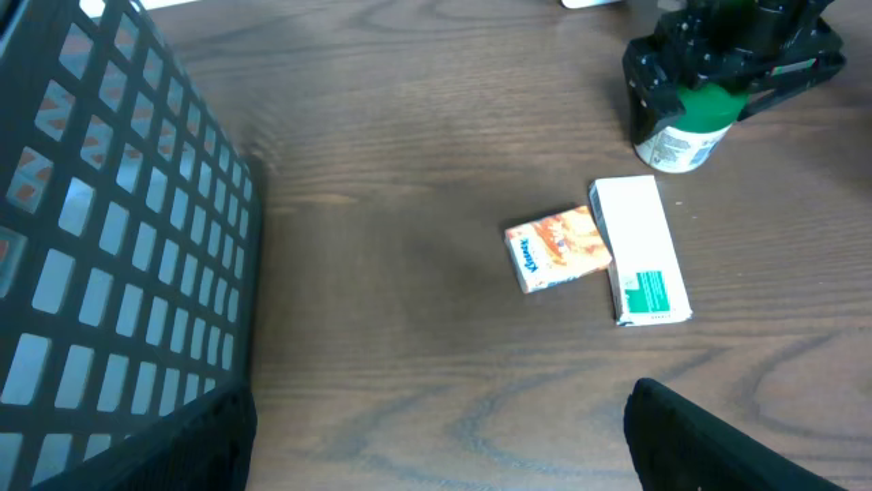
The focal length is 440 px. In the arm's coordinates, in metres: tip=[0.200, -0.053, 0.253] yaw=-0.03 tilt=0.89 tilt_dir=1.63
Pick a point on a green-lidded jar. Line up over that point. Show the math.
Green-lidded jar: at (676, 150)
Spot straight below the gripper: (472, 435)
Error right in the image: about 0.179 m
Error up in the image: about 0.223 m
Image right, in the arm's axes = (cos(yaw), sin(yaw)) = (cos(-0.03), sin(-0.03)) = (1.000, -0.030)
Image up, in the arm's axes = (-sin(yaw), cos(yaw)) = (0.030, 1.000)
Move = error right * image right + error up * image up = 0.179 * (1.000, -0.030) + 0.223 * (0.030, 1.000) = (0.186, 0.218) m
New position = tip + move = (0.200, -0.053) + (0.186, 0.218) = (0.386, 0.165) m
Distance to move = sqrt(0.186^2 + 0.218^2) = 0.287 m
Already lined up (within 0.02 m)? 0.287 >= 0.02, so no
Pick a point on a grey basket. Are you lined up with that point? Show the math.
Grey basket: at (131, 205)
Spot straight below the gripper: (472, 435)
Error right in the image: about -0.176 m
Error up in the image: about 0.108 m
Image right, in the arm's axes = (cos(yaw), sin(yaw)) = (cos(-0.03), sin(-0.03)) = (1.000, -0.030)
Image up, in the arm's axes = (-sin(yaw), cos(yaw)) = (0.030, 1.000)
Move = error right * image right + error up * image up = -0.176 * (1.000, -0.030) + 0.108 * (0.030, 1.000) = (-0.173, 0.113) m
New position = tip + move = (0.200, -0.053) + (-0.173, 0.113) = (0.027, 0.060) m
Distance to move = sqrt((-0.173)^2 + 0.113^2) = 0.207 m
Lined up (within 0.02 m)? 0.207 >= 0.02, so no
